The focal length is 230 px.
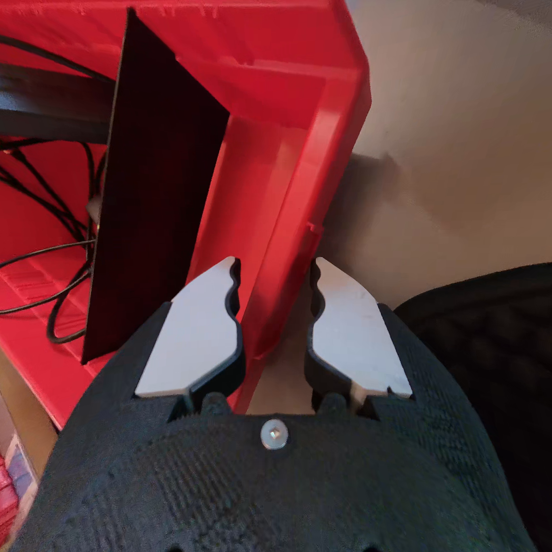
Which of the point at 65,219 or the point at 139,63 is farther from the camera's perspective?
the point at 65,219

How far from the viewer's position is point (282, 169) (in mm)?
157

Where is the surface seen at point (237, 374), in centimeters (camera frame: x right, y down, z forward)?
(-1.2, 3.2, 7.5)

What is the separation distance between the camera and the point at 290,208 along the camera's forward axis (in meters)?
0.106

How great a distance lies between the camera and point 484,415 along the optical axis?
0.358 feet

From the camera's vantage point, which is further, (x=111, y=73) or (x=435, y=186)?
(x=111, y=73)

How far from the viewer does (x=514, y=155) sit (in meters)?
0.109

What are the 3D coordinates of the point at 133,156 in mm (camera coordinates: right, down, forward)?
(-77, -65, 126)

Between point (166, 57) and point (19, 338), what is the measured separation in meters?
0.204

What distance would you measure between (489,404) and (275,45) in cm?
17.9

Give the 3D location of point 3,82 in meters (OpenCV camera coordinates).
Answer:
(-0.188, -0.134, 0.160)

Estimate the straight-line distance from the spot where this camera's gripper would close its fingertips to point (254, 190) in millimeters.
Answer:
61

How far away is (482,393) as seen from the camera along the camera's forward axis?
4.27 inches

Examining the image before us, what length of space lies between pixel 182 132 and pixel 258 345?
135 mm

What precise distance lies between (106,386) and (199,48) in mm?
142

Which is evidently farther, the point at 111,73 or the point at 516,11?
the point at 111,73

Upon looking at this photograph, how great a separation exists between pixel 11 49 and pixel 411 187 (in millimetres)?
314

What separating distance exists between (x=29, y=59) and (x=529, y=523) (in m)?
0.435

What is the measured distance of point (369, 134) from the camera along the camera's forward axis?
0.446 feet

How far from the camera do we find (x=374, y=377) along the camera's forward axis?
0.216ft

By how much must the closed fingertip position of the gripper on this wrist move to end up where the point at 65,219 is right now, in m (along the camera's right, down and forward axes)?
(-0.231, -0.053, 0.110)

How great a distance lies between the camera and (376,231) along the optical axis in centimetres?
14.0

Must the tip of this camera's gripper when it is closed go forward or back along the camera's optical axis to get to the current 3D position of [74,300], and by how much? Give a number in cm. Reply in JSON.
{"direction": "forward", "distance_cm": 6.4}

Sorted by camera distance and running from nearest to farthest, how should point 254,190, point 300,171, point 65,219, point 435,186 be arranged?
point 300,171 < point 435,186 < point 254,190 < point 65,219

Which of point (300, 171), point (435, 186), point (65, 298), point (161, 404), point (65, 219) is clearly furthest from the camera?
point (65, 219)

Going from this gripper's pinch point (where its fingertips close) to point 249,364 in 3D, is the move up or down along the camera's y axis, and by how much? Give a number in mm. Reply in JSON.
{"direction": "down", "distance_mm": 57}

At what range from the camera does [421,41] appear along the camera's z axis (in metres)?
0.120
